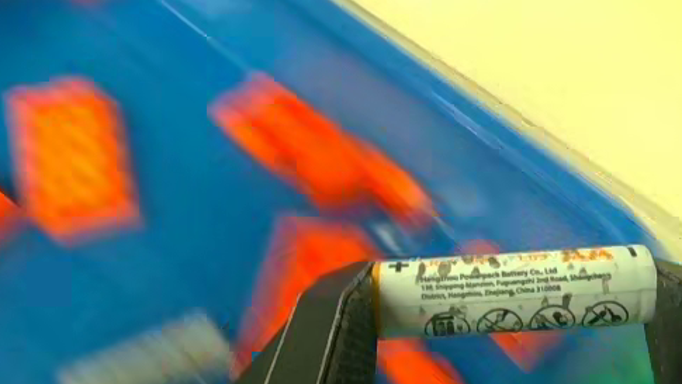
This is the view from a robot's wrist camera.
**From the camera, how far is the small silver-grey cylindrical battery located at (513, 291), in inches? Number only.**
3.7

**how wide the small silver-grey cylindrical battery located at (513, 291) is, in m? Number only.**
0.013

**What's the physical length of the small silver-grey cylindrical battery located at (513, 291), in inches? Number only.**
1.8

